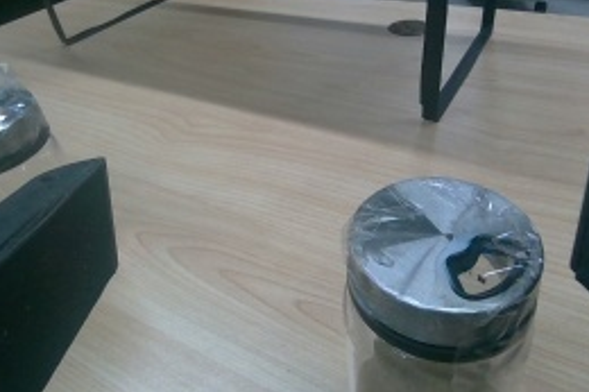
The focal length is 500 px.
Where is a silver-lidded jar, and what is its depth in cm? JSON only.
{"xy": [442, 297], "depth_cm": 12.0}
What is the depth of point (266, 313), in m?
0.27
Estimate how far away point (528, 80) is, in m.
0.47
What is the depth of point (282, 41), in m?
0.62
